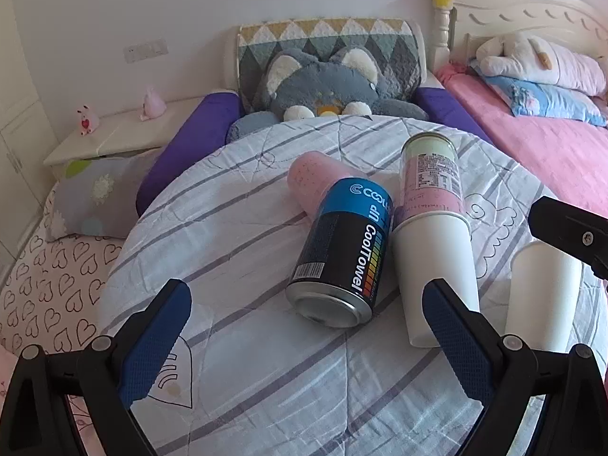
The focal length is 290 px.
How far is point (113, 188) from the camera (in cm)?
86.9
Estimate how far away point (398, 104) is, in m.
0.848
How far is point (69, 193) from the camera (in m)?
0.886
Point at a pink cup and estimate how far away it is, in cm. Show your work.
Position in the image: (315, 172)
Opposite edges: (294, 196), (339, 161)
Size in the image = √((339 − 294)² + (196 − 161)²) = 57 px
Real size ≈ 5.7 cm
Distance = focal length × real size ÷ size in the image = 290 × 5.7 ÷ 57 = 29.0 cm
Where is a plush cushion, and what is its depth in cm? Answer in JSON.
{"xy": [94, 200], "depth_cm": 86.6}
